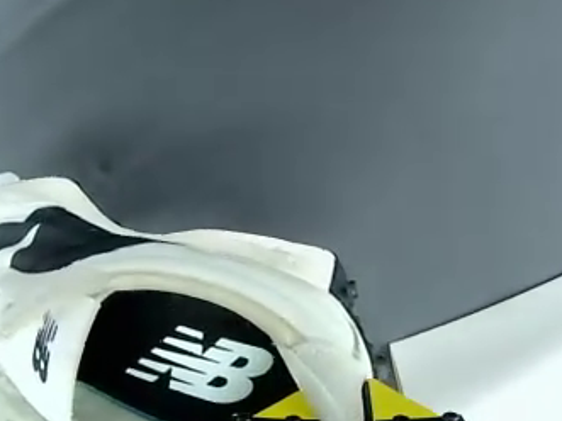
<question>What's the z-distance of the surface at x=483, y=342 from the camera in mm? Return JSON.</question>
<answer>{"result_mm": 325}</answer>
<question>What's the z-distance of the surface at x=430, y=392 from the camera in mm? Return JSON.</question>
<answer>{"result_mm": 297}</answer>
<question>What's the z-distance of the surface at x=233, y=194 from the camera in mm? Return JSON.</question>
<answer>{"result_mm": 357}</answer>
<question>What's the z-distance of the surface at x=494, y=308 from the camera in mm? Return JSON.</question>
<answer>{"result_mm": 361}</answer>
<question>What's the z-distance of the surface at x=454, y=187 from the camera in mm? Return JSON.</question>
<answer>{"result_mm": 332}</answer>
